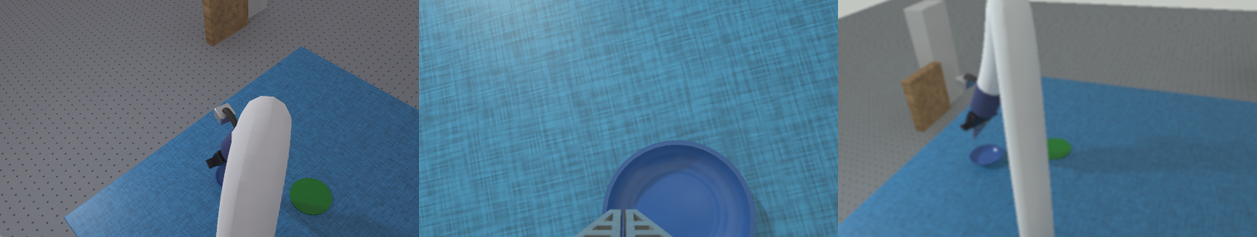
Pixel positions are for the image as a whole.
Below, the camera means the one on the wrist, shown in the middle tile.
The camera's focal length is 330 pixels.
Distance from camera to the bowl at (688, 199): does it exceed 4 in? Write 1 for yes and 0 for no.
1
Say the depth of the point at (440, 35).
Around 27.2 cm
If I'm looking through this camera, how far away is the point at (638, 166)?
Around 22.2 cm
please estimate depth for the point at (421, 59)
Around 26.9 cm
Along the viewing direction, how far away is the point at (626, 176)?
Around 22.0 cm
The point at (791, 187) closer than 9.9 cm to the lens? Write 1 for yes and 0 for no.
0
